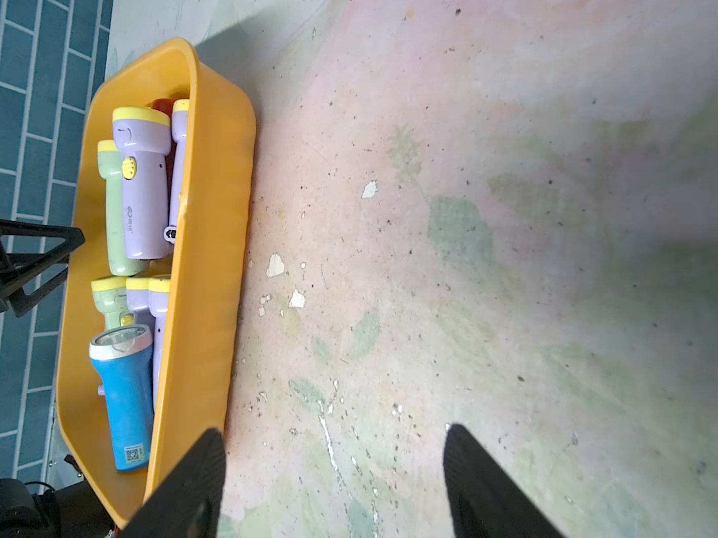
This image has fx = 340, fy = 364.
For alignment with the box at (207, 224), the direction of travel is left.
The fingertips would draw level with the box at (207, 224) after a forward move of 169 millimetres.
